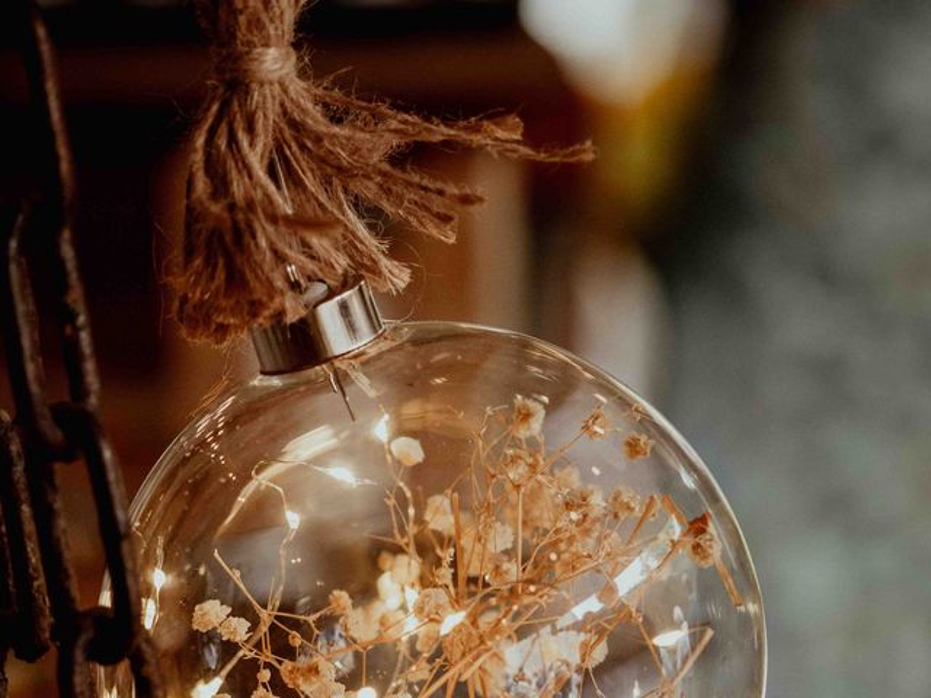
Actual length of the jute rope knot at x=255, y=64, please. Reply in plain English.
Answer: Estimated 17 mm.
What's the overall length of the silver metal cap at x=319, y=330? Reply in plain English.
Answer: Around 27 mm, longest side.
How far would I have to move to get from the jute rope knot at x=255, y=64 to the silver metal cap at x=319, y=330 in a straight line? Reply in plain English.
Answer: Straight line: 57 mm.
How far back from the lens is the silver metal cap at x=319, y=330? Reply in plain English.
Answer: 337 mm or so.
